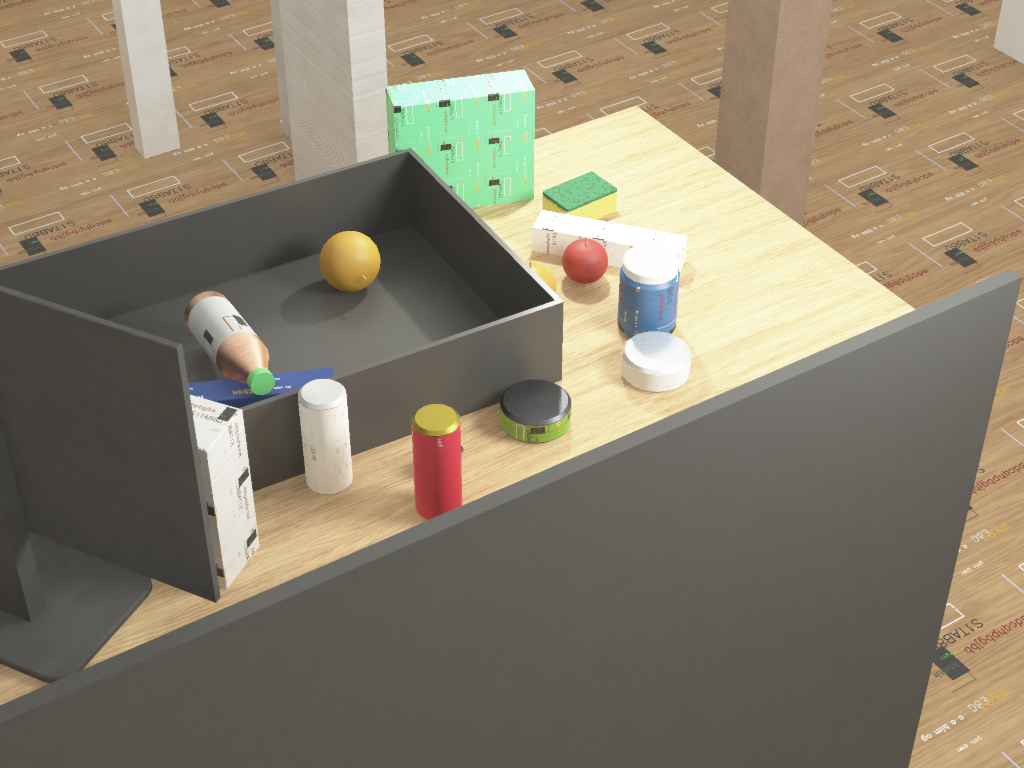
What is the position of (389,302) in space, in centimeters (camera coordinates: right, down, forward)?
(-15.9, -10.6, 224.0)

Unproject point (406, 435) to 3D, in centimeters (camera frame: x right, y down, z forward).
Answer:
(-12.5, 6.1, 203.8)

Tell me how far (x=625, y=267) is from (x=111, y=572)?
72.5 cm

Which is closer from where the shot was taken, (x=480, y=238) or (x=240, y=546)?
(x=240, y=546)

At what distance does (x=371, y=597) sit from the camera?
1.72m

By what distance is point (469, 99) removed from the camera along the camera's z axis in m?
2.31

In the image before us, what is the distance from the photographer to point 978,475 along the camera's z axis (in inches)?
128.34

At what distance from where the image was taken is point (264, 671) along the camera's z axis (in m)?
1.69

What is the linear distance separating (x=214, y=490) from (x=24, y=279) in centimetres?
52.4

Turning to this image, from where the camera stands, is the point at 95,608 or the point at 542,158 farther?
the point at 542,158

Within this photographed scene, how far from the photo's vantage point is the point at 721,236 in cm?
236.4

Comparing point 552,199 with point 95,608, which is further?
point 552,199

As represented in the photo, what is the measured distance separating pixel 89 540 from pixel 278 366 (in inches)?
19.09

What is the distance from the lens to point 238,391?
202.2cm

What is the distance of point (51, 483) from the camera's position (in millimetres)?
1675

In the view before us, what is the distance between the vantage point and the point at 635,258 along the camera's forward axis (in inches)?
84.29

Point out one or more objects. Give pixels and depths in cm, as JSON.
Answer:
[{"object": "can", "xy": [325, 436], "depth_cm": 189.9}, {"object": "sponge", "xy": [582, 197], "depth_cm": 236.8}]

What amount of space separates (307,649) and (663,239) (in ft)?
2.76
